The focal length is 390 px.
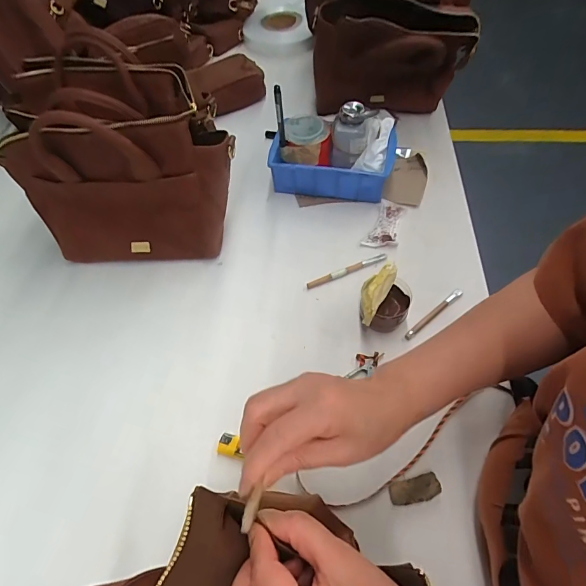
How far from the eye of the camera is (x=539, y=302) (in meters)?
0.34

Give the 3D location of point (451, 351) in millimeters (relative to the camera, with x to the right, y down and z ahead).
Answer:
(131, 48, 326)

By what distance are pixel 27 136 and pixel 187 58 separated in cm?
55.0

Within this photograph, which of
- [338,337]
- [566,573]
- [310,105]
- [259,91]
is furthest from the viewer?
[310,105]

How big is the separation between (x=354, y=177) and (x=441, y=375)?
39.8cm

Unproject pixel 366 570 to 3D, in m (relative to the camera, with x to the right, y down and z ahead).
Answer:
(0.043, 0.164, 0.234)

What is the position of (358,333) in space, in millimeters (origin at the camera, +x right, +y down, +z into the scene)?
(87, 54, 525)

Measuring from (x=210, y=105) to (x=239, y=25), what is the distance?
0.55m

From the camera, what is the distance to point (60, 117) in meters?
0.44

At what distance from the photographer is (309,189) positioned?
2.183 ft

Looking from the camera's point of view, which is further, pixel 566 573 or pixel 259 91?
pixel 259 91

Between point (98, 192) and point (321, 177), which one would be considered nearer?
point (98, 192)

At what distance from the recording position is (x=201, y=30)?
1007 millimetres

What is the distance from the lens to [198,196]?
533 millimetres

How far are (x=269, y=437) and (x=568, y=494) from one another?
0.18 metres

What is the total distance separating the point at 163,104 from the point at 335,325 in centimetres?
39.7

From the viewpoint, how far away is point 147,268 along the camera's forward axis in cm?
61.1

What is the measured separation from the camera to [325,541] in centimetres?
24.3

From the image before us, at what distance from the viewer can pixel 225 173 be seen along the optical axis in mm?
523

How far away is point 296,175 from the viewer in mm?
641

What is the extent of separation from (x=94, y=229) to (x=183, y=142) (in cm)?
20.1

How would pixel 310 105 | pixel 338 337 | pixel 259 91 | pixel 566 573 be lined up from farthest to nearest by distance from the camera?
pixel 310 105 > pixel 259 91 > pixel 338 337 > pixel 566 573

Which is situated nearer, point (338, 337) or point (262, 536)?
point (262, 536)
